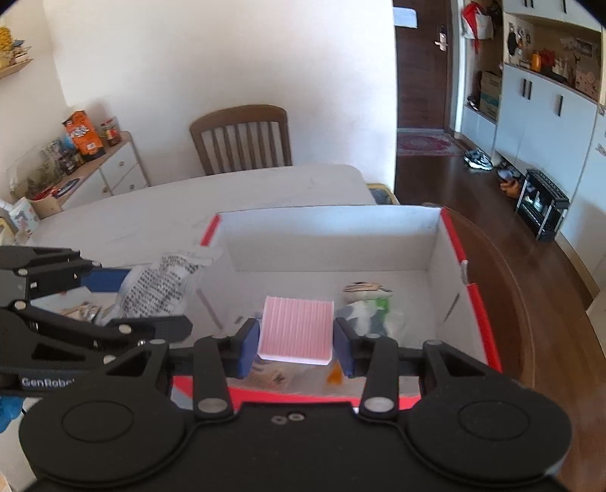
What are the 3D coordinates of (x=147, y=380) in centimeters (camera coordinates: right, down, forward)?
(-4.0, 3.2, 6.2)

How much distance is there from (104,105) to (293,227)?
1.391 m

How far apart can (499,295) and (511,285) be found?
23 mm

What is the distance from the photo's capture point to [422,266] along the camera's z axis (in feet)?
1.192

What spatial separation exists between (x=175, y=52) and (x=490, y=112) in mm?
2440

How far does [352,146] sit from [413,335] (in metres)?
1.135

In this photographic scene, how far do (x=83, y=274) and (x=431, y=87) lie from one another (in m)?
3.210

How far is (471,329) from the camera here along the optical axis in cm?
20.6

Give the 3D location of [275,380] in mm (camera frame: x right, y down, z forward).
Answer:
(-20, 117, 254)

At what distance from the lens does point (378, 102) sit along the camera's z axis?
1.088 meters

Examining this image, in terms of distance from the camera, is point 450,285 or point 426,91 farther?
point 426,91

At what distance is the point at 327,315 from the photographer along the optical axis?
15.2 cm

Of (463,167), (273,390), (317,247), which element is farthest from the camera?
(463,167)

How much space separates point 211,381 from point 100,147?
1408 millimetres

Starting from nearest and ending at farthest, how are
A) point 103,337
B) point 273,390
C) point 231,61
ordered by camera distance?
point 103,337 < point 273,390 < point 231,61

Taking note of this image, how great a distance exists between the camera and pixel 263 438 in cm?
4.6

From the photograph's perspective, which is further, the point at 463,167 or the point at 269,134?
the point at 463,167

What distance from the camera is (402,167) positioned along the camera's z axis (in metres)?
2.110

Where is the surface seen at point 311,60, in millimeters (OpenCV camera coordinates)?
(62, -824, 967)

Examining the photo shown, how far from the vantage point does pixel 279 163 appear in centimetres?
121.8

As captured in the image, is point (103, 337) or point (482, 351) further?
point (482, 351)

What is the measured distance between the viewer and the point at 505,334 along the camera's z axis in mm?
272

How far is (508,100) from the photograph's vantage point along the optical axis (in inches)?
58.16
